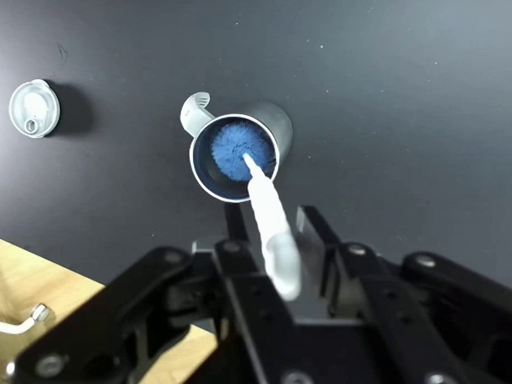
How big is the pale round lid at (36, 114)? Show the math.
Actual size ≈ 9.3 cm
Opposite edges: (21, 84), (47, 135)
Size in pixels = √((47 − 21)² + (135 − 84)²) = 57 px
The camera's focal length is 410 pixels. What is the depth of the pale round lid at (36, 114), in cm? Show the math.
Distance from the camera = focal length × actual size / size in pixels = 410 × 9.3 / 57 = 66.9 cm
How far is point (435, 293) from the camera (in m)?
0.114
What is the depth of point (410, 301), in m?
0.095
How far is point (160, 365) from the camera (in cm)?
160.6
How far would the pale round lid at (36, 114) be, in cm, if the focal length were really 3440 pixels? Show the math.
Distance from the camera = focal length × actual size / size in pixels = 3440 × 9.3 / 57 = 561.3 cm
